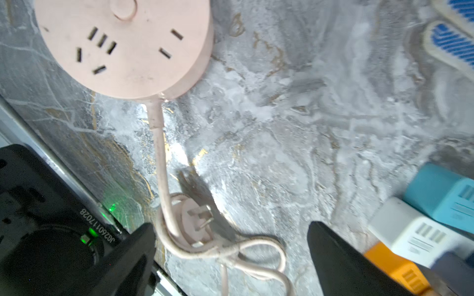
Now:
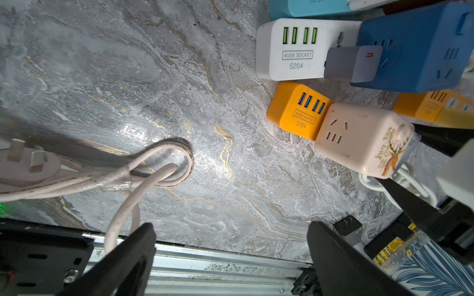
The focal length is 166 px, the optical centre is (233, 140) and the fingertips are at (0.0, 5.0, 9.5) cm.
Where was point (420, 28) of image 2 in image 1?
out of view
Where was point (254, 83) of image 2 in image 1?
[361, 230]
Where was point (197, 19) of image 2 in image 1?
[354, 173]
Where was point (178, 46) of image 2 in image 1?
[330, 182]
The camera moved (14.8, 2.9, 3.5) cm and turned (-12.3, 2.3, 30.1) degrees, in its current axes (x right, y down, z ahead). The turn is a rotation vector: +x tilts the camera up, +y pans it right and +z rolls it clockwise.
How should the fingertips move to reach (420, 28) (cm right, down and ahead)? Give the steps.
In image 1: out of view, so can't triangulate
Depth by eye ≈ 12.6 cm
Right of the camera ≈ 14.3 cm
Down from the camera ≈ -8.0 cm
From the fingertips = (right, down, depth) − fingertips = (14.3, -8.0, 12.6) − (0.0, 5.0, 9.5) = (14.3, -13.0, 3.1) cm
Would the fingertips close on that exact spot? no
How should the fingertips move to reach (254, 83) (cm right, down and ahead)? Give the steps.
In image 1: (361, 230)
Lens distortion: small
Without the rotation = (361, 230) rotated by (12.3, -2.3, -30.1) degrees = (362, 121)
Shift in x = 362 − 254 = 108 px
Pixels from centre = 362 − 233 = 129 px
Depth = (focal length × move right − pixels from centre × move ahead) / shift = (166 × 14.8 − 129 × 3.5) / 108 = (2456.8 − 451.5) / 108 = 2005.3 / 108 = 18.6 cm
Right of the camera ≈ 2.3 cm
Down from the camera ≈ -5.9 cm
From the fingertips = (right, down, depth) − fingertips = (2.3, -5.9, 18.6) − (0.0, 5.0, 9.5) = (2.3, -10.9, 9.1) cm
Would the fingertips close on that exact spot? no
